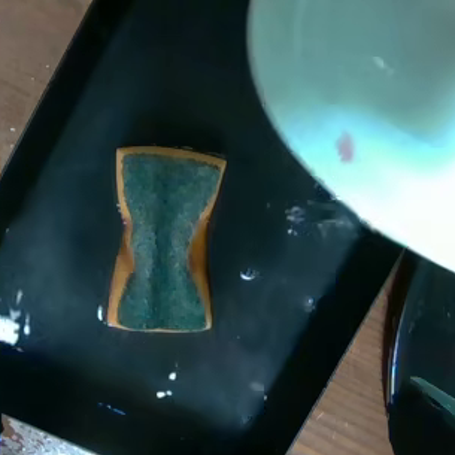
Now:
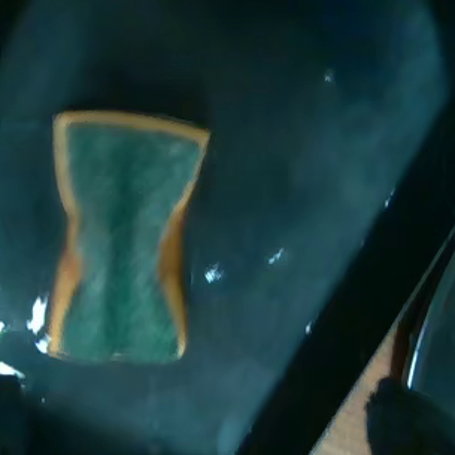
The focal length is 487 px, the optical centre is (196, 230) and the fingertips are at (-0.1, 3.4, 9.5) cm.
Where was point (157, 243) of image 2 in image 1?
[188, 241]
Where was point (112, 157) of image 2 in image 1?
[156, 177]
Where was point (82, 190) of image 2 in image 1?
[135, 201]
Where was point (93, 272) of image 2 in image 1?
[142, 263]
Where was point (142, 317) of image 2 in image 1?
[178, 296]
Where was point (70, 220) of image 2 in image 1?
[126, 225]
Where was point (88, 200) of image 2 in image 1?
[139, 209]
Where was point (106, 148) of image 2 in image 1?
[153, 171]
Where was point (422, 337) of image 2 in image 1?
[402, 324]
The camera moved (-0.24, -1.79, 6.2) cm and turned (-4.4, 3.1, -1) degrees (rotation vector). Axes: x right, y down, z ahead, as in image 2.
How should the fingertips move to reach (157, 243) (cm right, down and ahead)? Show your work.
Match in image 1: (188, 241)
Lens distortion: small
Without the rotation = (188, 241) rotated by (4.4, -3.1, 1) degrees = (162, 203)
Parallax in y = 203 - 243 = -40 px
Pixels from centre = 203 - 230 = -27 px
Depth = (focal length * move down - pixels from centre * move ahead) / parallax = (487 * (-1.79) - (-27) * 6.2) / (-40) = (-871.73 - (-167.4)) / (-40) = -704.33 / (-40) = 17.6 cm
Right of the camera = (x - centre x) * depth / focal length = (157 - 196) * 17.6 / 487 = -1.4 cm
Down from the camera = (y - centre y) * depth / focal length = (243 - 230) * 17.6 / 487 = 0.5 cm
From the fingertips = (right, down, depth) - fingertips = (-1.4, 0.5, 17.6) - (-0.1, 3.4, 9.5) = (-1.3, -2.9, 8.1) cm
If I closed now, would that point be between the fingertips? no
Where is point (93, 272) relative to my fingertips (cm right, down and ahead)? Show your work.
Match in image 1: (142, 263)
Lens distortion: small
Without the rotation = (142, 263) rotated by (4.4, -3.1, 1) degrees = (115, 224)
Parallax in y = 224 - 272 = -48 px
Pixels from centre = 224 - 230 = -6 px
Depth = (focal length * move down - pixels from centre * move ahead) / parallax = (487 * (-1.79) - (-6) * 6.2) / (-48) = (-871.73 - (-37.2)) / (-48) = -834.53 / (-48) = 17.4 cm
Right of the camera = (x - centre x) * depth / focal length = (93 - 196) * 17.4 / 487 = -3.7 cm
Down from the camera = (y - centre y) * depth / focal length = (272 - 230) * 17.4 / 487 = 1.5 cm
From the fingertips = (right, down, depth) - fingertips = (-3.7, 1.5, 17.4) - (-0.1, 3.4, 9.5) = (-3.6, -1.9, 7.9) cm
If I closed now, would that point be between the fingertips? no
